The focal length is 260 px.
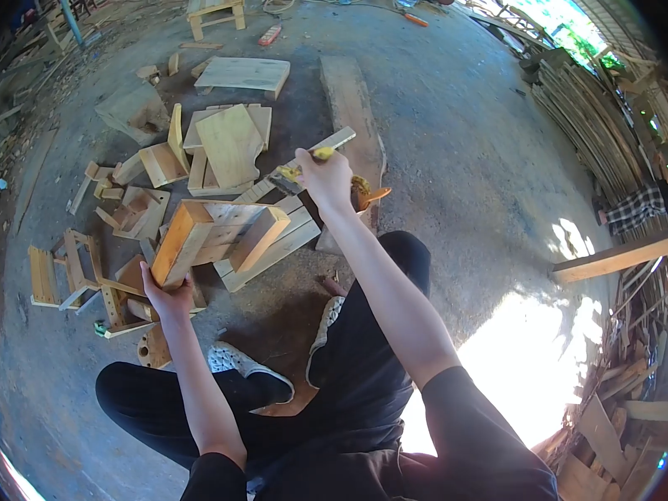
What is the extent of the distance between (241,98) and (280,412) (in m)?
1.197

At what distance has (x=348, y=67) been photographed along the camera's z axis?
0.952 meters

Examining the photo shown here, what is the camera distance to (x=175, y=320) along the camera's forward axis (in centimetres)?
40.0

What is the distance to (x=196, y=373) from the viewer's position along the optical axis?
373 mm

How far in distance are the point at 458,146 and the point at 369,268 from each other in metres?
1.030

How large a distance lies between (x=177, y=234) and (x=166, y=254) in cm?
6.0

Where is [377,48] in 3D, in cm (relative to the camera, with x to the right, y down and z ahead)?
(26.2, -117.3, 113.5)

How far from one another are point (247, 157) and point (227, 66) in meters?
0.567

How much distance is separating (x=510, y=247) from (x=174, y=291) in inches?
50.62

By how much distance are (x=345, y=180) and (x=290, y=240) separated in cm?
41.3

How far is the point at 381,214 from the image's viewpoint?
90.3 centimetres

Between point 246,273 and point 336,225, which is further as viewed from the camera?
point 246,273

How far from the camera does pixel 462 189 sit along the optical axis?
1002 millimetres

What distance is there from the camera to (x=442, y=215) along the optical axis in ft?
3.122

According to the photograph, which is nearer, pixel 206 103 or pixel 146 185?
pixel 146 185

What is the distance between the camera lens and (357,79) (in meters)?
0.937

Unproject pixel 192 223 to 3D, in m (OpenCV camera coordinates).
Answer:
(-0.222, -0.045, 0.362)

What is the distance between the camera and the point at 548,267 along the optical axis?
3.453ft

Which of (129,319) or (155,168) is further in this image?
(155,168)

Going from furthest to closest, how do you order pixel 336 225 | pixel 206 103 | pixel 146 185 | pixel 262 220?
1. pixel 206 103
2. pixel 146 185
3. pixel 262 220
4. pixel 336 225

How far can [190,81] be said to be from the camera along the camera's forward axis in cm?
87.8

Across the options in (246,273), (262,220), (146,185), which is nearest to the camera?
(262,220)

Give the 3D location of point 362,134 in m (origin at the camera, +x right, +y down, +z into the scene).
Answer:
(0.105, -0.421, 0.865)
